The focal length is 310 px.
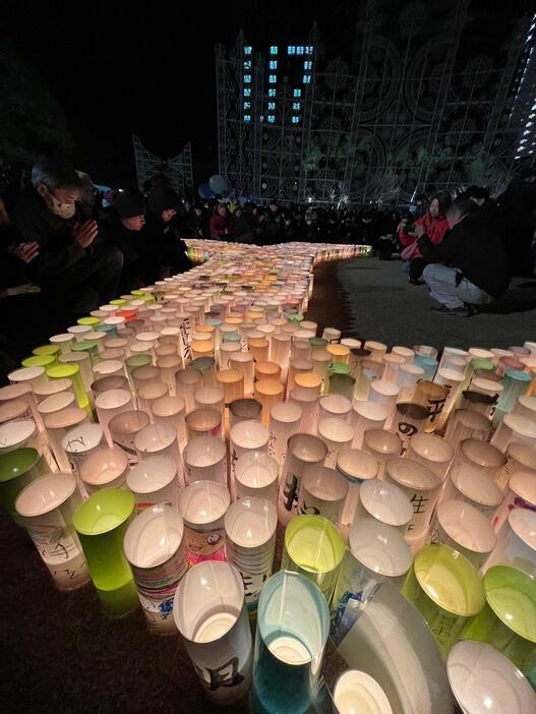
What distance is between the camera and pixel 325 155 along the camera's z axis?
1722 centimetres

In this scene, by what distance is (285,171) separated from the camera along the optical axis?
56.7 feet

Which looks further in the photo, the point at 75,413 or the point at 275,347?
the point at 275,347

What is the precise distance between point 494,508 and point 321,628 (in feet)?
1.86

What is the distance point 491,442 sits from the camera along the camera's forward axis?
4.00ft

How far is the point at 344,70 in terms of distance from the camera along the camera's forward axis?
16.1 meters

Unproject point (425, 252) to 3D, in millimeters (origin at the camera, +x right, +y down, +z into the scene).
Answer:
(1944, -1285, 3822)

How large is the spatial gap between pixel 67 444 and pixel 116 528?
0.37m

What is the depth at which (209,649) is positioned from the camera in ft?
1.89

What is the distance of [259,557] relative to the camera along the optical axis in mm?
727

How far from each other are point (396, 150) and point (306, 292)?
17.9 metres

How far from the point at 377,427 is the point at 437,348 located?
198cm

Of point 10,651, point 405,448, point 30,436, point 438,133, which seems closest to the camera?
point 10,651

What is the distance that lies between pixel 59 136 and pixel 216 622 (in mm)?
17478

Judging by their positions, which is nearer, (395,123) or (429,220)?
(429,220)

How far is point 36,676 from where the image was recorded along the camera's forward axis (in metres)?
0.73

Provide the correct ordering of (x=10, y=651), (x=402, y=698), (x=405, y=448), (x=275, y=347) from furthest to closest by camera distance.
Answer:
1. (x=275, y=347)
2. (x=405, y=448)
3. (x=10, y=651)
4. (x=402, y=698)

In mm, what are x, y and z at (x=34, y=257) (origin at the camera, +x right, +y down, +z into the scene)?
(-1695, -718, 2246)

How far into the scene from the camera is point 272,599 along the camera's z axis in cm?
67

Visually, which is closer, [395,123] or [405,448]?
[405,448]

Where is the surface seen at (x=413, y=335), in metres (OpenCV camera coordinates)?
(1.41, -0.21, 3.00)

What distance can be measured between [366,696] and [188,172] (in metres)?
18.6

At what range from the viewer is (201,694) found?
717 mm
